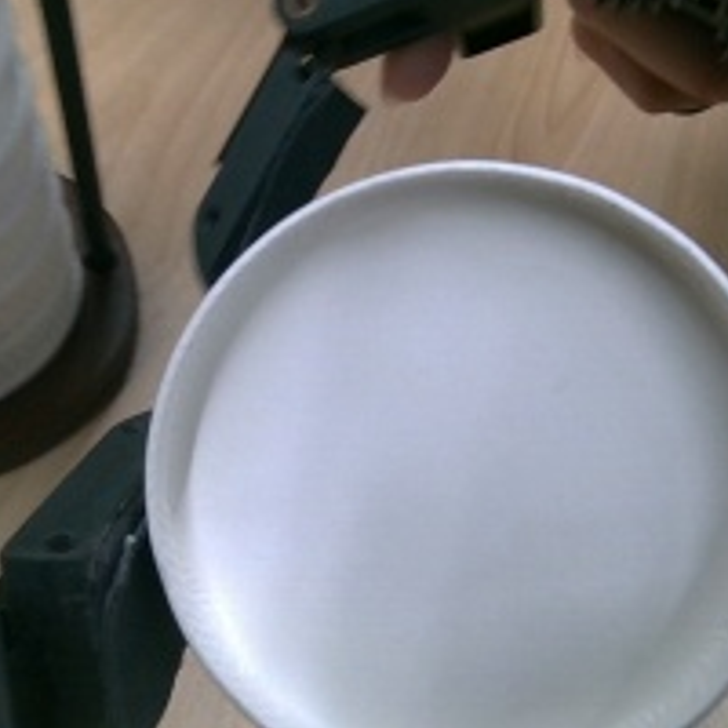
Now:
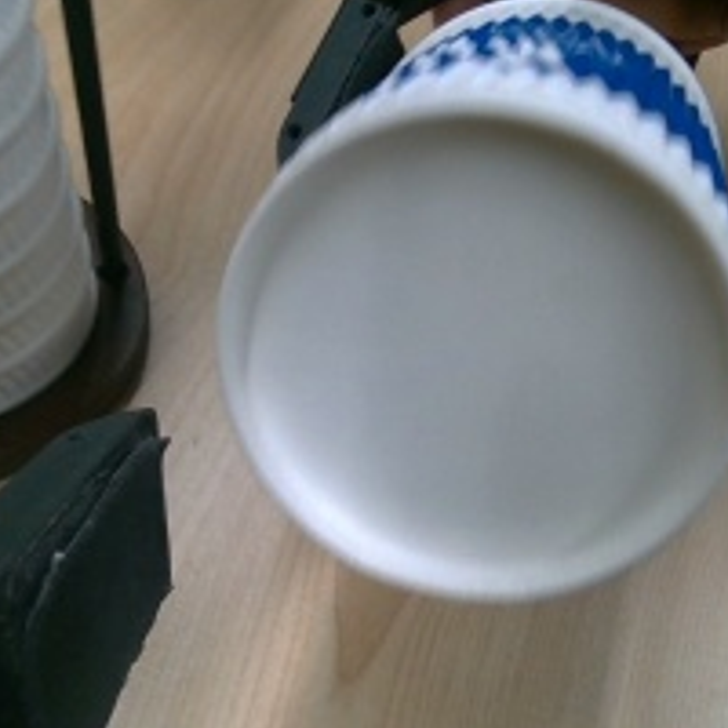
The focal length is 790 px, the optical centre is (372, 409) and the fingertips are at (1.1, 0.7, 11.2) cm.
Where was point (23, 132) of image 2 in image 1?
out of view
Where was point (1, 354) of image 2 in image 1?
out of view
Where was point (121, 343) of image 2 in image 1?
[106, 339]
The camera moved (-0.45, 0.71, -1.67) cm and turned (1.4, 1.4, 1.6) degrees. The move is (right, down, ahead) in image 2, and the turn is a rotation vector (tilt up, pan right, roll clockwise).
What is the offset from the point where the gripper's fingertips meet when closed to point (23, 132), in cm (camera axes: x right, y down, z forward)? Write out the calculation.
Match in image 1: out of view, so can't triangulate
Depth ~ 15.5 cm
Right of the camera = (x - centre x) * depth / focal length = (23 - 372) * 15.5 / 790 = -6.8 cm
Down from the camera = (y - centre y) * depth / focal length = (132 - 409) * 15.5 / 790 = -5.4 cm
From the fingertips = (right, down, depth) - fingertips = (-6.8, -5.4, 15.5) - (1.1, 0.7, 11.2) = (-7.9, -6.1, 4.3) cm
Is that point where the fingertips would close? no
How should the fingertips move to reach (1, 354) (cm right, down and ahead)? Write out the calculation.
Match in image 1: out of view, so can't triangulate
Depth ~ 18.6 cm
Right of the camera = (x - centre x) * depth / focal length = (1 - 372) * 18.6 / 790 = -8.7 cm
Down from the camera = (y - centre y) * depth / focal length = (354 - 409) * 18.6 / 790 = -1.3 cm
From the fingertips = (right, down, depth) - fingertips = (-8.7, -1.3, 18.6) - (1.1, 0.7, 11.2) = (-9.8, -2.0, 7.4) cm
Is that point where the fingertips would close? no
